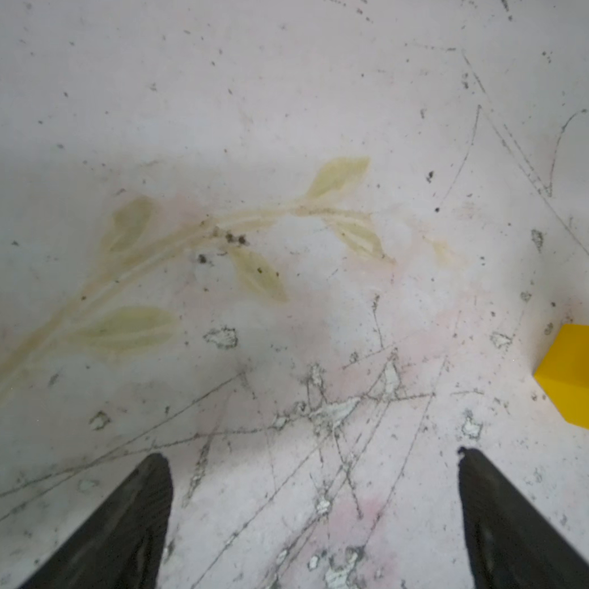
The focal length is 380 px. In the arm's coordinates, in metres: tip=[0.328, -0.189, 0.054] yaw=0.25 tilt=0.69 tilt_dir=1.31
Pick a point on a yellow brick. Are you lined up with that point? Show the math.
Yellow brick: pixel (573, 378)
Where the gripper would land if lowered straight down: (273, 429)
Gap right in the picture ≈ 0.122 m
Gap up in the picture ≈ 0.011 m
Picture right, in the arm's axes = (cos(yaw), sin(yaw)) = (cos(0.25), sin(0.25)) = (0.969, 0.247)
Picture up, in the arm's axes = (-sin(yaw), cos(yaw)) = (-0.247, 0.969)
Move = gap right × picture right + gap up × picture up = 0.122 × (0.969, 0.247) + 0.011 × (-0.247, 0.969) = (0.116, 0.041) m
New position = tip + move = (0.328, -0.189) + (0.116, 0.041) = (0.444, -0.148) m
Distance to move = √(0.116² + 0.041²) = 0.123 m
Lined up (within 0.02 m)? 0.123 ≥ 0.02, so no
